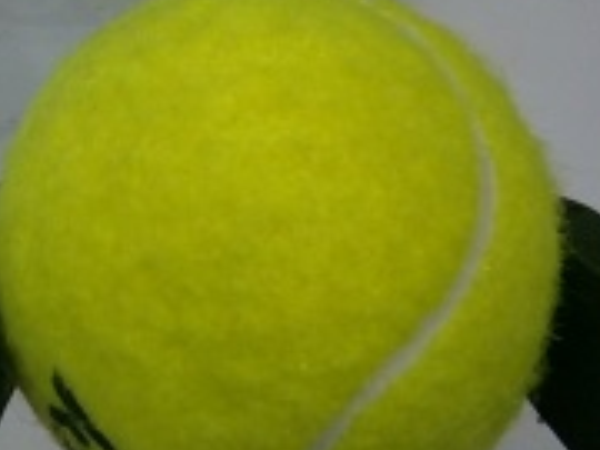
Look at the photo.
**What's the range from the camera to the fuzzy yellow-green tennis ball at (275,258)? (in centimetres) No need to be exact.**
6 cm

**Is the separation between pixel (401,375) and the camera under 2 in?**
no

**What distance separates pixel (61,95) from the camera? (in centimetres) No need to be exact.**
7 cm

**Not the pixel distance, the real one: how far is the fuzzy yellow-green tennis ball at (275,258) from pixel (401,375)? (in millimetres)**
15 mm

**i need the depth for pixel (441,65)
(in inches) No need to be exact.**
3 in

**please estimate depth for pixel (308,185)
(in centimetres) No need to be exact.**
6 cm

